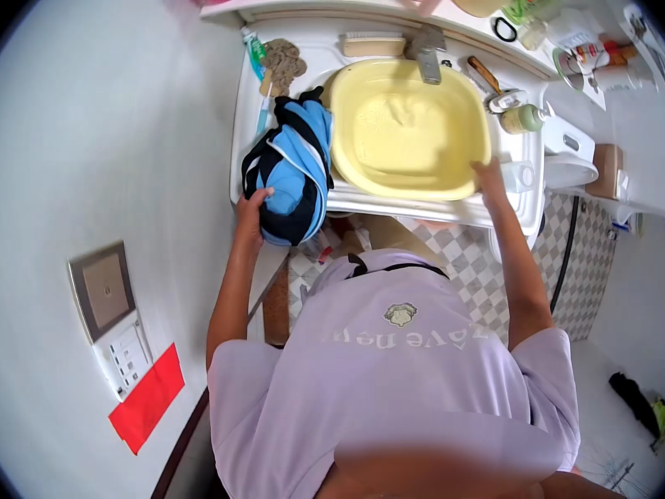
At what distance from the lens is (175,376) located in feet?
1.02

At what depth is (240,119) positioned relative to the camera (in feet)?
1.66

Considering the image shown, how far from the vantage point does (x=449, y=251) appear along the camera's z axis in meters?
1.44

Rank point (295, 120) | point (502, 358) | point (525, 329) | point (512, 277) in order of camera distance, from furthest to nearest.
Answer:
point (295, 120) > point (512, 277) > point (525, 329) > point (502, 358)

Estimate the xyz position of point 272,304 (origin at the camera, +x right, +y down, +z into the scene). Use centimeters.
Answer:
(-36.6, 33.4, 152.0)

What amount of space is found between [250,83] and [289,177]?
290 mm

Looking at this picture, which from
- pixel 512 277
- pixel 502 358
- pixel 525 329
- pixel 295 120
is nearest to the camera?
pixel 502 358

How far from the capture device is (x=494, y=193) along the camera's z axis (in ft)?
1.35

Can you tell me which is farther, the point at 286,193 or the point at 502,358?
the point at 286,193

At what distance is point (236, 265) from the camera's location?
0.42m

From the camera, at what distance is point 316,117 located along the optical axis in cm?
44.6

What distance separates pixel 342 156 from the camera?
496mm

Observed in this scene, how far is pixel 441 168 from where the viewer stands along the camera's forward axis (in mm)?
583

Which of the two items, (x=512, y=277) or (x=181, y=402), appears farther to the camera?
(x=512, y=277)

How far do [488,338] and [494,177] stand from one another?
1.182ft

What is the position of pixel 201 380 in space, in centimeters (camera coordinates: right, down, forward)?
(-24.0, 23.4, 37.7)

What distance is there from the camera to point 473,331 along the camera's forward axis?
22.3 cm

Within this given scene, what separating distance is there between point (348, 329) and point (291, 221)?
226 mm

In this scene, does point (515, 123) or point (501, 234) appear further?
point (515, 123)

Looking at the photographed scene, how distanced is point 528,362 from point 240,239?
18.57 inches

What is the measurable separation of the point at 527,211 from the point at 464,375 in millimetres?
596

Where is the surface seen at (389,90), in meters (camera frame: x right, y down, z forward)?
(0.141, -0.405, 0.549)

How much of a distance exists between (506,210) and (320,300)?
1.215ft
